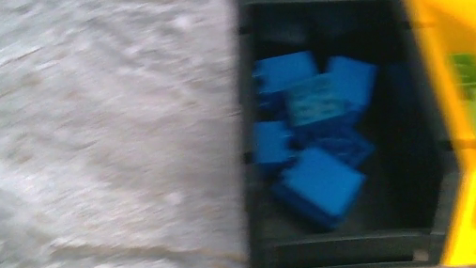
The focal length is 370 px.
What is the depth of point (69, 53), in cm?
32.4
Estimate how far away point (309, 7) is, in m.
0.252
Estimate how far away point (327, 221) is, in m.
0.235
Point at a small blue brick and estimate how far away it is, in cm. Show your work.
Pixel: (320, 188)
Endpoints: (290, 168), (349, 205)
Apparent size = √((349 − 290)² + (205 − 168)²) = 70 px
Real size ≈ 4.3 cm
Depth = focal length × real size ÷ apparent size = 370 × 4.3 ÷ 70 = 22.7 cm
